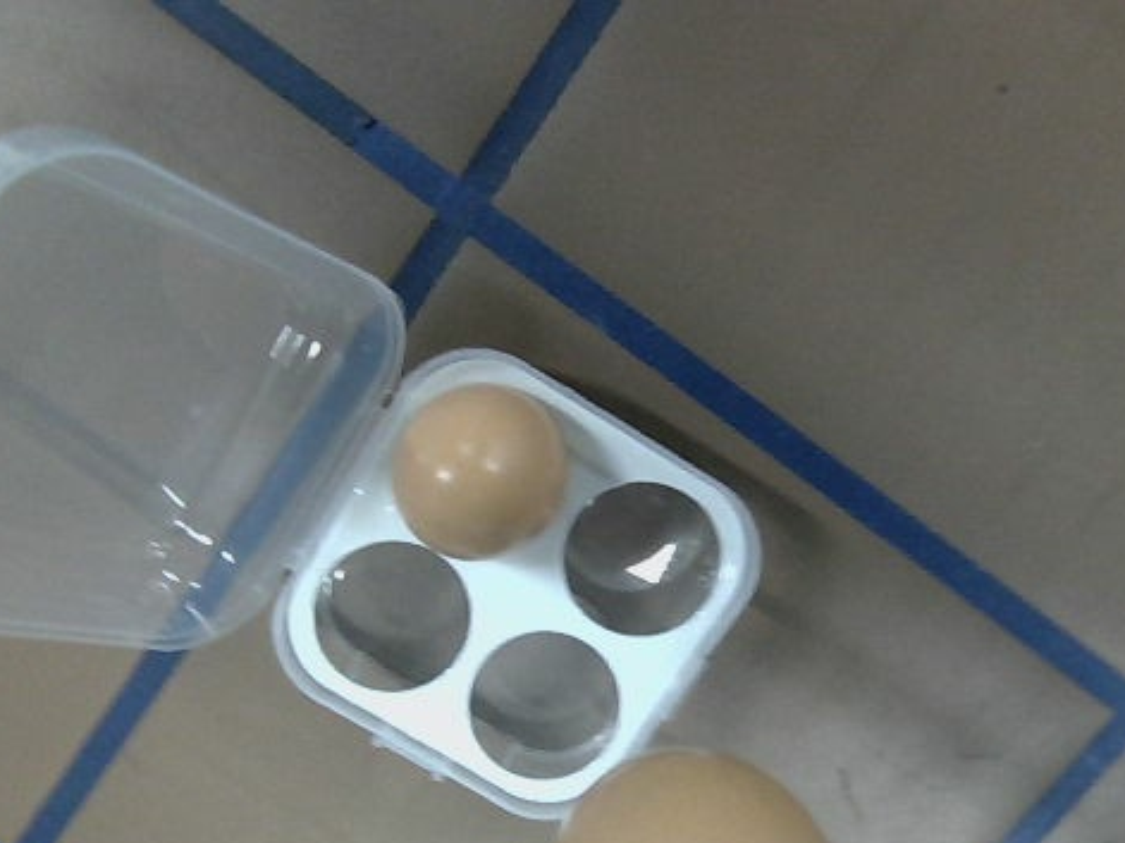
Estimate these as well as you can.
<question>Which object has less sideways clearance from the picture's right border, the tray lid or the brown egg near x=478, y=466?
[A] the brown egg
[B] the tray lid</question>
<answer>A</answer>
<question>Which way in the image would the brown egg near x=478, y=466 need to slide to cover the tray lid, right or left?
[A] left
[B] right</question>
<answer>A</answer>
